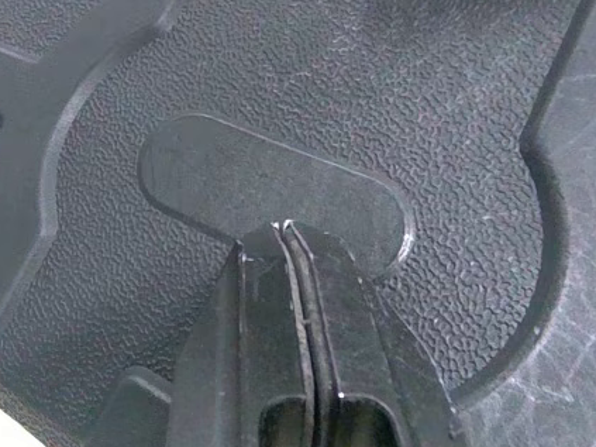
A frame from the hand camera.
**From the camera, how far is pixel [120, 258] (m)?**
Approx. 0.124 meters

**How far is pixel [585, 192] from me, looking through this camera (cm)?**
Approx. 9.8 centimeters

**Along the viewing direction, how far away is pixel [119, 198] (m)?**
Approx. 0.129 meters

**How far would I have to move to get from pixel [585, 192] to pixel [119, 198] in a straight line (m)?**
Approx. 0.095 meters

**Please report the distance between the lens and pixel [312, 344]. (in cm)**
Approx. 7.3 centimeters

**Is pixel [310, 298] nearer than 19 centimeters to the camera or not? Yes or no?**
Yes

